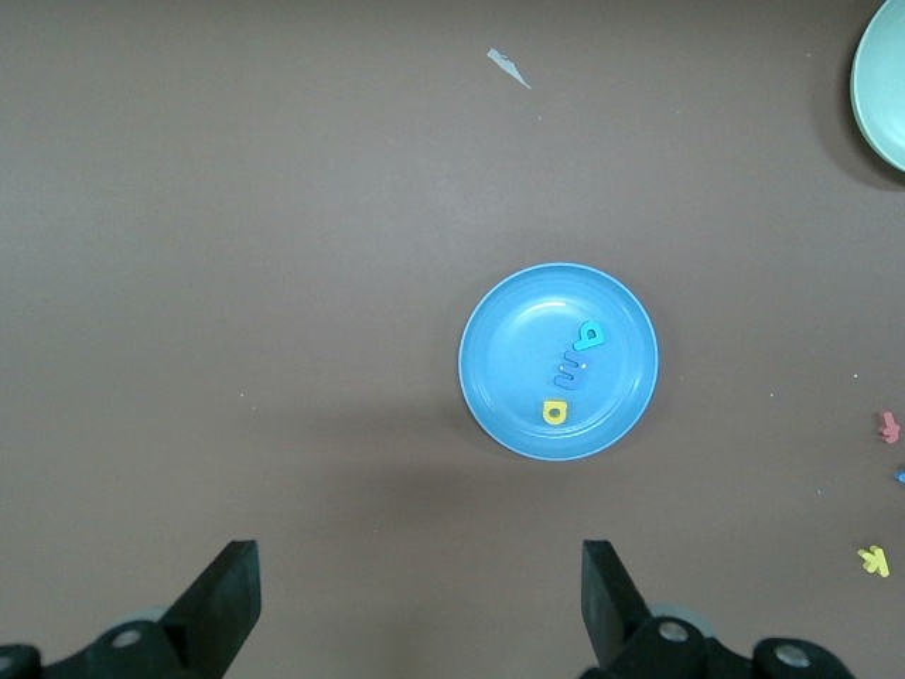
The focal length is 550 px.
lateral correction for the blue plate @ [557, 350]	right
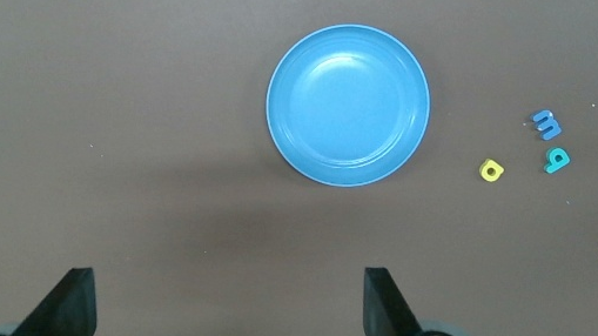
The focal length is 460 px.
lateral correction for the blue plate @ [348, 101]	right
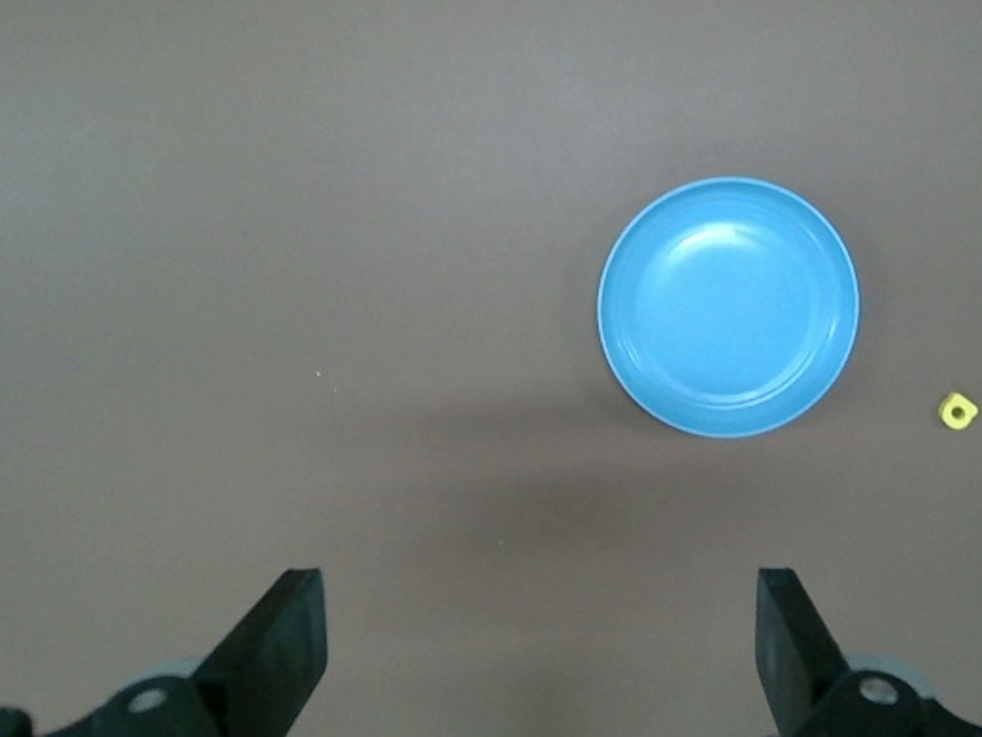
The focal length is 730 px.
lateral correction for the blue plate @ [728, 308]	right
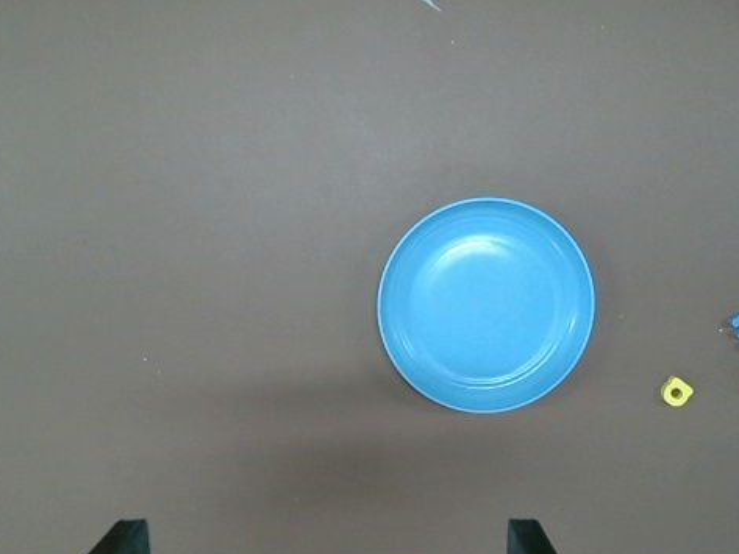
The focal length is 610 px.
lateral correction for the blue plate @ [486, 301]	right
